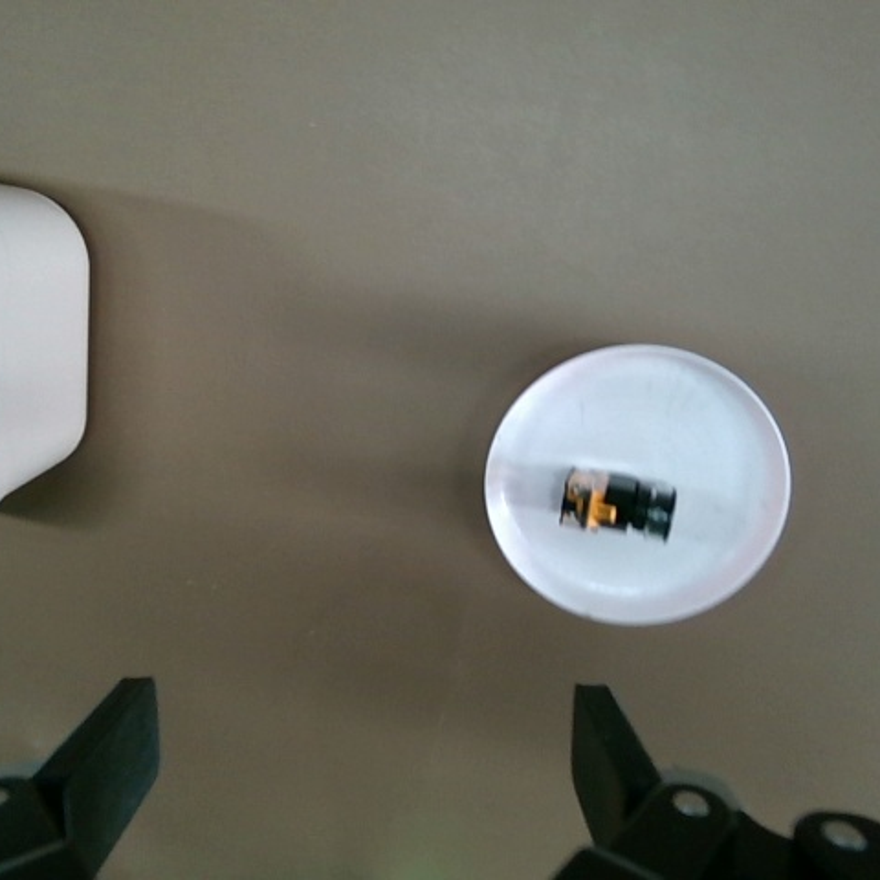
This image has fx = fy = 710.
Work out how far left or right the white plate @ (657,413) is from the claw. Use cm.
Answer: Approximately 16.4 centimeters right.
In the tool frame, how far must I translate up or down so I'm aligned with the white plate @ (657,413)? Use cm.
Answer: Move the gripper 4.5 centimeters up.
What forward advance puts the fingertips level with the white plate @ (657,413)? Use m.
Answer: Close to 0.288 meters.
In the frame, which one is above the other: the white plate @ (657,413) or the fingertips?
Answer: The white plate @ (657,413) appears above the fingertips in the frame.
